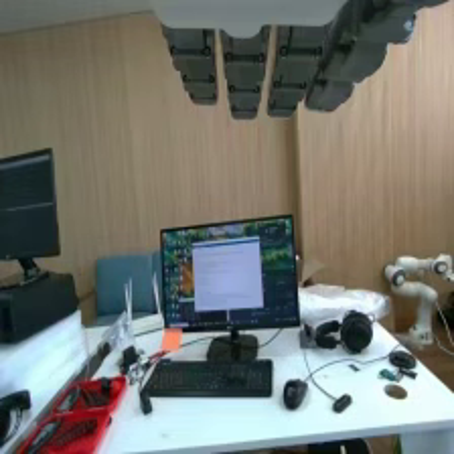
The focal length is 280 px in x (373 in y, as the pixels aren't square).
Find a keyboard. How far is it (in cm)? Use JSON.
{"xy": [169, 380], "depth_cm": 96.6}
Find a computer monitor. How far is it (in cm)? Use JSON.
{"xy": [234, 276], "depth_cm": 108.8}
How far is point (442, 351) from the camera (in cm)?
238.5
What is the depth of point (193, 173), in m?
2.685
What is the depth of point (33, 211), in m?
1.110
